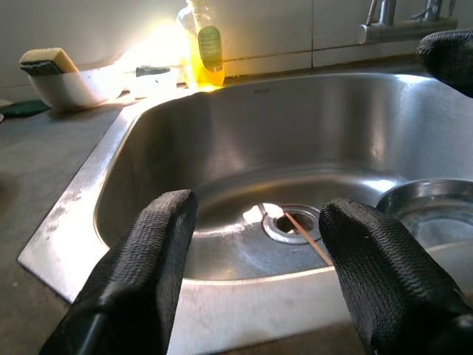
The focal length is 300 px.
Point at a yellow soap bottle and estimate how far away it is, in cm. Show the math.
Pixel: (201, 38)
Endpoints: (181, 47), (221, 42)
Size in pixels = √((221 - 181)² + (47 - 42)²) = 40 px
Real size ≈ 6.9 cm
Depth = focal length · real size / size in pixels = 300 · 6.9 / 40 = 51.8 cm
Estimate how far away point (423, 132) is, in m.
0.460
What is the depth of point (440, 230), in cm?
35.9
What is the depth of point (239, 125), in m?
0.549
